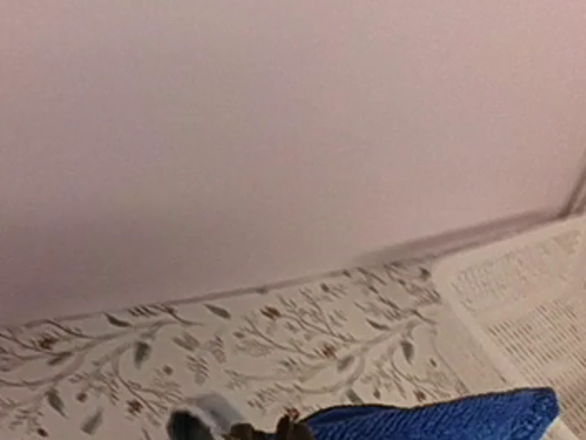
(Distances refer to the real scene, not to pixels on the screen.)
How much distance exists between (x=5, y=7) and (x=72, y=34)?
0.053 m

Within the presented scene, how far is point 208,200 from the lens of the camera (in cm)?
52.3

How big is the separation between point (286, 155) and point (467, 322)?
233 millimetres

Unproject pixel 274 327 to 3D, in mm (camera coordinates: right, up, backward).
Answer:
(-19, -114, -594)

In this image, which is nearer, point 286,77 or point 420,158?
point 286,77

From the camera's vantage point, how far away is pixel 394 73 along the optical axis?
1.716 feet

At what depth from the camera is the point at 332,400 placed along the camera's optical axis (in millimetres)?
536

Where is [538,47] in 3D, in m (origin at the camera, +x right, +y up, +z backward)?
(0.286, 0.192, -0.590)

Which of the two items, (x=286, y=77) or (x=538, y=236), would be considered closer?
(x=286, y=77)

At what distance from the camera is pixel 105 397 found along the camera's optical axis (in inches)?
18.92

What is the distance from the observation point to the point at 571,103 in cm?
69.0

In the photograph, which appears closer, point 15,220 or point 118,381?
point 15,220

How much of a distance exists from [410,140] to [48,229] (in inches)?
14.74

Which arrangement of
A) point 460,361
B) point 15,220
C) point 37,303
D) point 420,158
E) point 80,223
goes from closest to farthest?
point 15,220
point 80,223
point 37,303
point 460,361
point 420,158

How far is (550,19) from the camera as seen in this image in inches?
22.45

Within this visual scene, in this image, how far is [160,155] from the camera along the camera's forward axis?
469mm

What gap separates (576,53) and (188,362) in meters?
0.578

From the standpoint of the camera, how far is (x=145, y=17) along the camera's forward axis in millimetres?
384

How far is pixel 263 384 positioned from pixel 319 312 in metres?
0.120

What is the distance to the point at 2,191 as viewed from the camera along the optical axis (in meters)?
0.421

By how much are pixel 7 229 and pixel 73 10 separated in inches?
7.97

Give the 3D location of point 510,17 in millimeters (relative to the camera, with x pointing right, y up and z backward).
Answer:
(232, 208, -541)

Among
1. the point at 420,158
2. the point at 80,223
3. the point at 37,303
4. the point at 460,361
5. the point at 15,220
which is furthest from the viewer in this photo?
the point at 420,158
